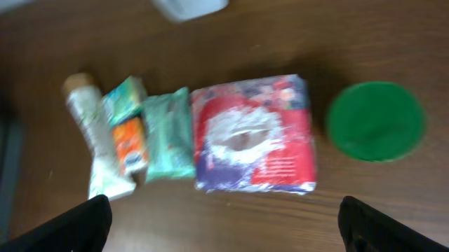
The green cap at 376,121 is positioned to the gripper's right.
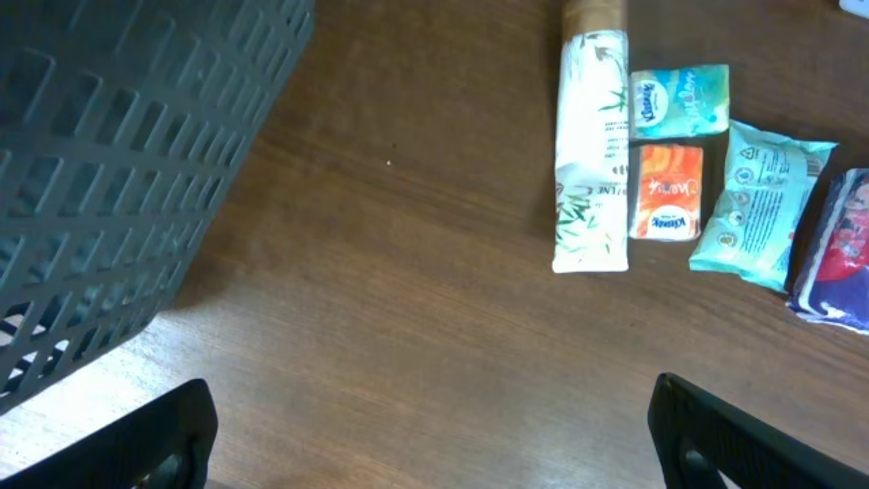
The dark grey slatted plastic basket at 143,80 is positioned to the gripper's left.
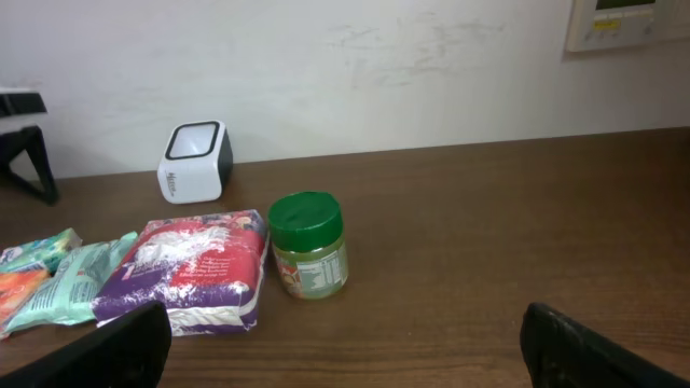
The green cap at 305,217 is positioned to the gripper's left.
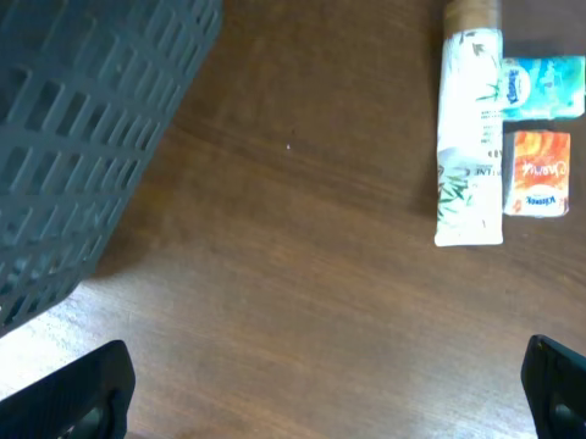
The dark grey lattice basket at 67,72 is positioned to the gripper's left.
